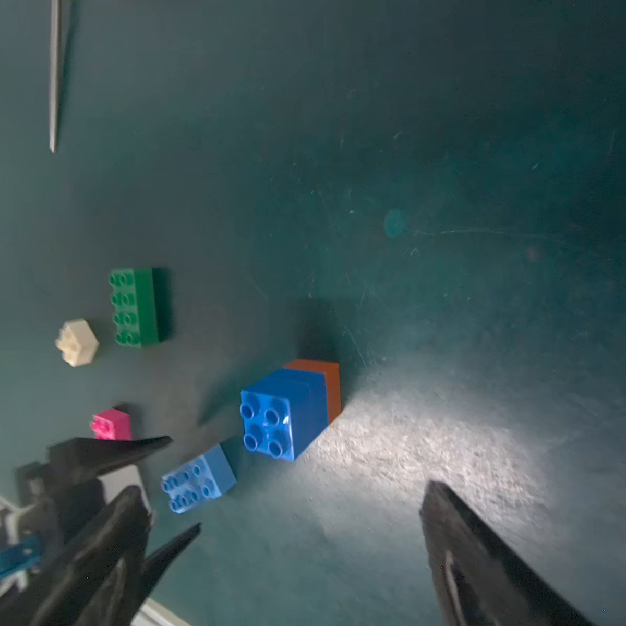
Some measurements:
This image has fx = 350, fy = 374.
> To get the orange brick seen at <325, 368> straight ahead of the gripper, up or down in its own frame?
Shift down.
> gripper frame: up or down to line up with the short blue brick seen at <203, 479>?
You'd move down.
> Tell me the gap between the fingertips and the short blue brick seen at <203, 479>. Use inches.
Around 8.3in, I'd say.
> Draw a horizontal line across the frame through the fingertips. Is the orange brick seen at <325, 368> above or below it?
The orange brick seen at <325, 368> appears above the fingertips in the frame.
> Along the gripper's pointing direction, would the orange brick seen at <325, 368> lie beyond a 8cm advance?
Yes.
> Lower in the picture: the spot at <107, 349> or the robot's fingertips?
The robot's fingertips are lower in the picture.
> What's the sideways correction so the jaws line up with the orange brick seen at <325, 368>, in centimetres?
From here, 3.0cm to the right.
